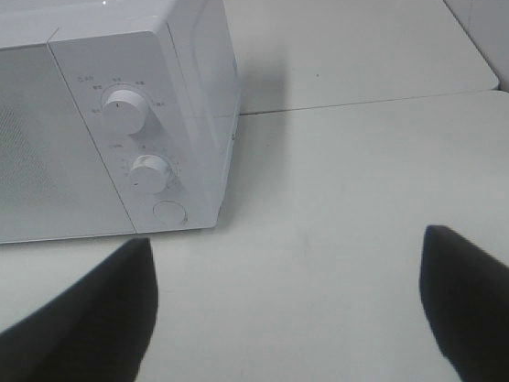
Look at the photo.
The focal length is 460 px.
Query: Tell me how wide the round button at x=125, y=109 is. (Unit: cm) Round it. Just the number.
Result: 4
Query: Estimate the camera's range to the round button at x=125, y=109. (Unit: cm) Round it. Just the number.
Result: 39
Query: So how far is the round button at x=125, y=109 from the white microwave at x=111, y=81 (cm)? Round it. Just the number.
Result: 3
